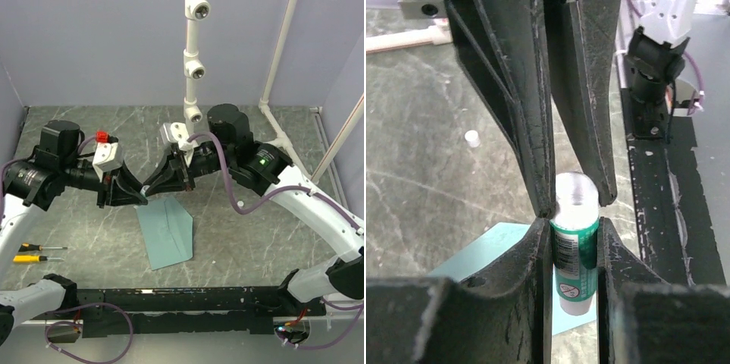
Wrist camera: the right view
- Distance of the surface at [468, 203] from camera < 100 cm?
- yes
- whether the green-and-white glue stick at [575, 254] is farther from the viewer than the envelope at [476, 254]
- no
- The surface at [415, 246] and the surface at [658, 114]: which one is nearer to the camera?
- the surface at [415, 246]
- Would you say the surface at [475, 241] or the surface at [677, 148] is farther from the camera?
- the surface at [677, 148]
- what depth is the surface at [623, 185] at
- 52.0 cm
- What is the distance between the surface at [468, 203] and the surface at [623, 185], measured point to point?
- 24.2 cm
